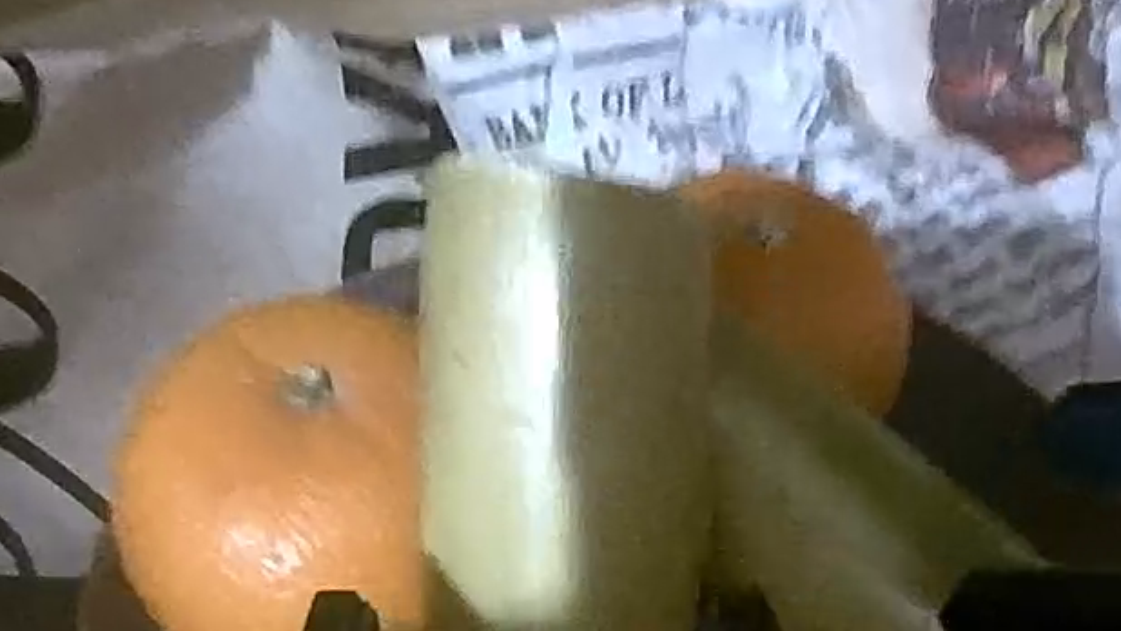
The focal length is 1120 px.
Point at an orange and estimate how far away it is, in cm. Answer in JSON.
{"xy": [800, 271], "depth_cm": 19.8}
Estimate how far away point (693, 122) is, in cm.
30.9
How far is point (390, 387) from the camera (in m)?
0.16
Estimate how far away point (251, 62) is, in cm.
22.1
